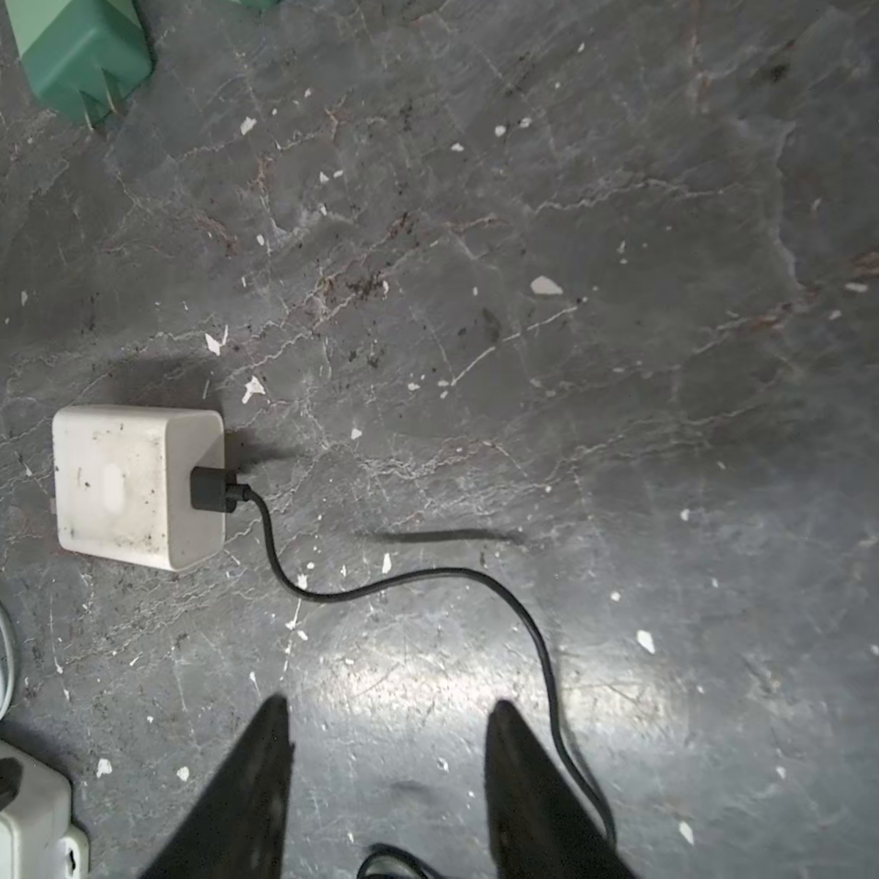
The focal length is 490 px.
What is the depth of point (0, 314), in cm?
23.8
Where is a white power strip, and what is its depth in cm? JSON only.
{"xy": [31, 844], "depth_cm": 23.3}
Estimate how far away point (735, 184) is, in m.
0.131
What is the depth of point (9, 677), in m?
0.255
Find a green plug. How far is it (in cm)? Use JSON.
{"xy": [84, 56], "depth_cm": 17.6}
